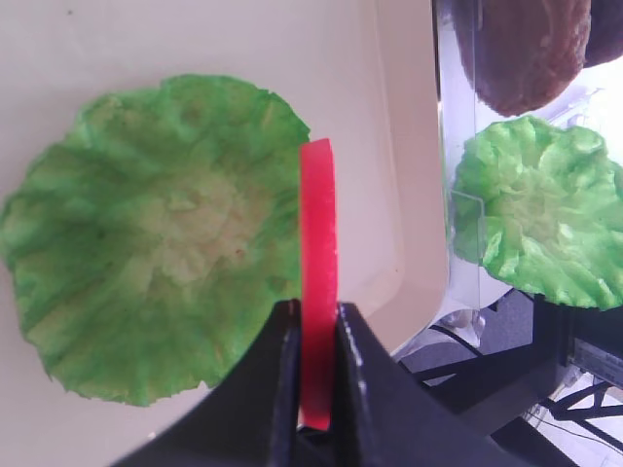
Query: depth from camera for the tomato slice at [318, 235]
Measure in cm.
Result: It's roughly 10.4 cm from the lens.
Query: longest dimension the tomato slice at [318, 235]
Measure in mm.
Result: It measures roughly 64 mm.
